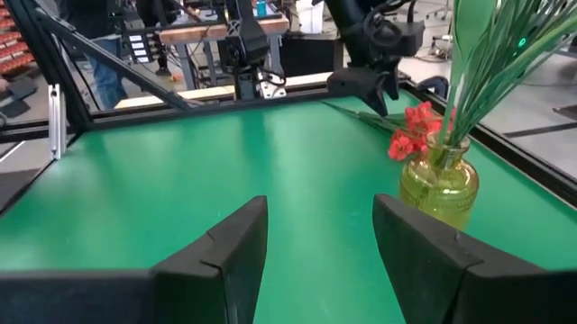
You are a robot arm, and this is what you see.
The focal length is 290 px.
### Could you estimate how far the yellow vase at (440, 184) is from the camera, in cm? Answer in JSON.
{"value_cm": 24.1}

### Could you estimate how far the spot at (238, 71) is from the camera, in cm? Answer in JSON.
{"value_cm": 61.9}

### Could you estimate how far the spot at (60, 130) is from the camera, in cm? Answer in JSON.
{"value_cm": 55.6}

### Could you estimate how far the spot at (482, 47) is from the camera, in cm? Answer in JSON.
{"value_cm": 18.6}

### Could you estimate how far the spot at (210, 113) is from the camera, in cm? Answer in JSON.
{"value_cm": 64.0}

### Could you estimate how far the spot at (276, 176) is from the camera, in cm? Answer in JSON.
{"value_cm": 43.5}

### Estimate depth: the spot at (62, 206). [cm] Answer in JSON.
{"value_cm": 41.8}

